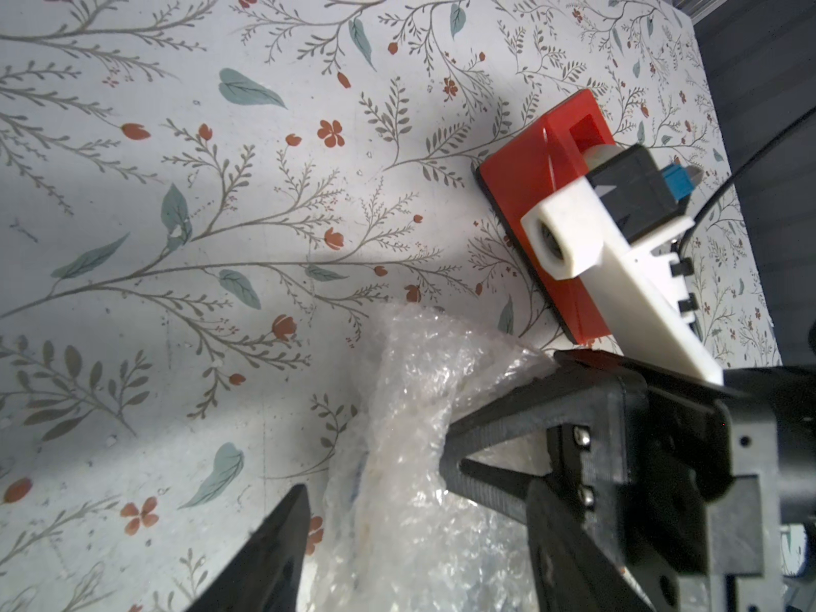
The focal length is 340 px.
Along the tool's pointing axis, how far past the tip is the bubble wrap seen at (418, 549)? Approximately 14 millimeters.
